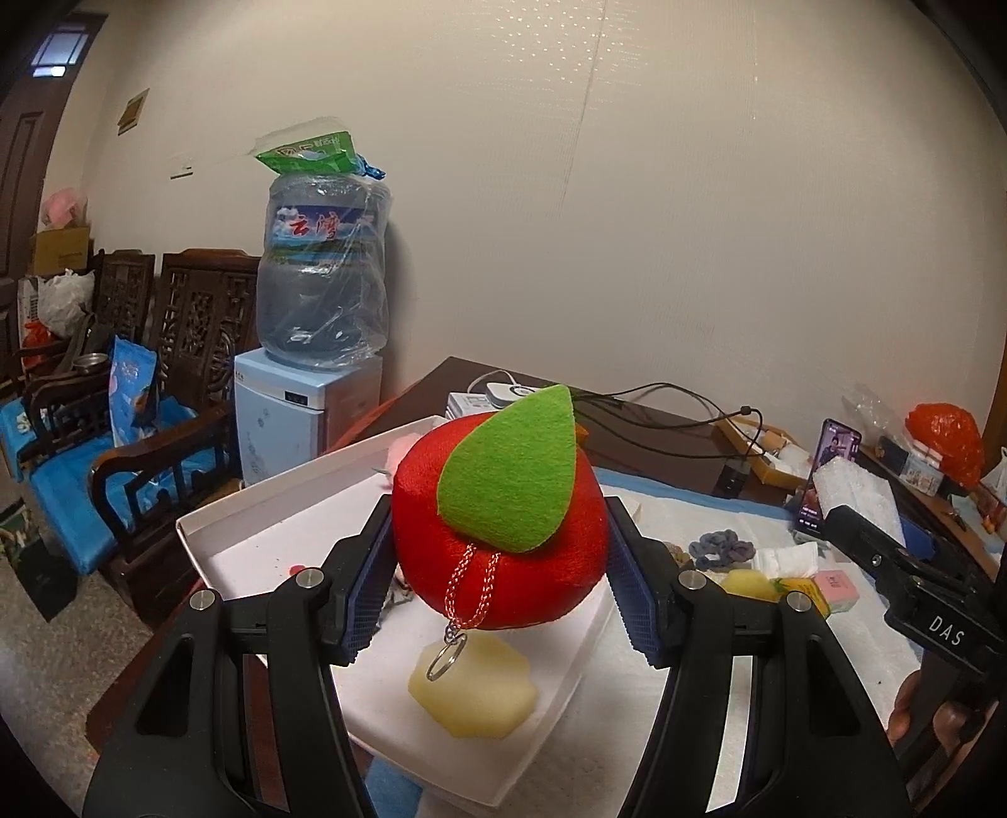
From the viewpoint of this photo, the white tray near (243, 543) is 235 millimetres away.
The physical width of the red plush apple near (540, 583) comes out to 58 millimetres.
